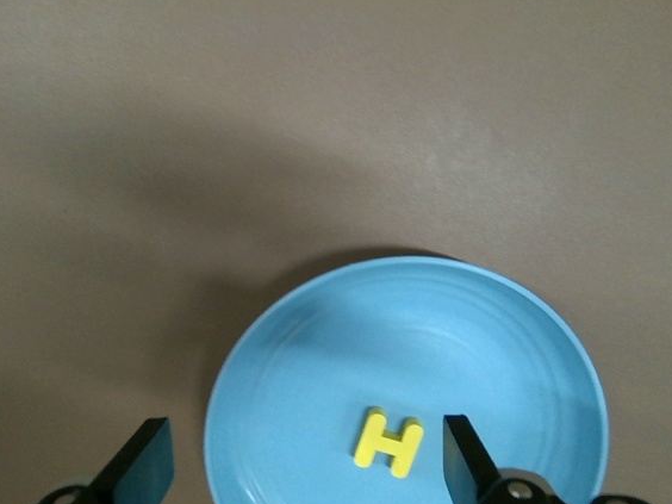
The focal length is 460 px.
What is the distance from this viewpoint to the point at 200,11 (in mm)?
213

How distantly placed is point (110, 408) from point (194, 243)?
0.102 meters

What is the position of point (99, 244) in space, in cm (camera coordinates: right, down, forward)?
(-11.9, -0.4, 23.2)

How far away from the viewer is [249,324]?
23.8 cm

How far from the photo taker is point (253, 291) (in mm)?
235

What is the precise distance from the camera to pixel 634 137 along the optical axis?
223 mm

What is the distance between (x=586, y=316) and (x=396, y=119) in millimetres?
141

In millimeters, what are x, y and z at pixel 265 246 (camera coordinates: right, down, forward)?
(-36, -3, 231)

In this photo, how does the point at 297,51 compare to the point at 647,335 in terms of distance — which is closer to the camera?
the point at 297,51

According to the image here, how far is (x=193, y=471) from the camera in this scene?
252mm

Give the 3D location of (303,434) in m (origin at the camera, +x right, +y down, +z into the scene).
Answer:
(-0.017, 0.097, 0.244)

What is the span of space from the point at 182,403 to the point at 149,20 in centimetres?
19.1

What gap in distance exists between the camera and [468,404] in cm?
24.1

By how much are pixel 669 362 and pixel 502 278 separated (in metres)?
0.116

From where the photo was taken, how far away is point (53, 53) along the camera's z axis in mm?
216

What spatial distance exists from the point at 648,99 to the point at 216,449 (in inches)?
10.69

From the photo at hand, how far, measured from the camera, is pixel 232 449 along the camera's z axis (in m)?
0.234

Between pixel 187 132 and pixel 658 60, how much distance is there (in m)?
0.228

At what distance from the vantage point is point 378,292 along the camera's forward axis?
0.749 feet

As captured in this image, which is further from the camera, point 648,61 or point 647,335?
point 647,335
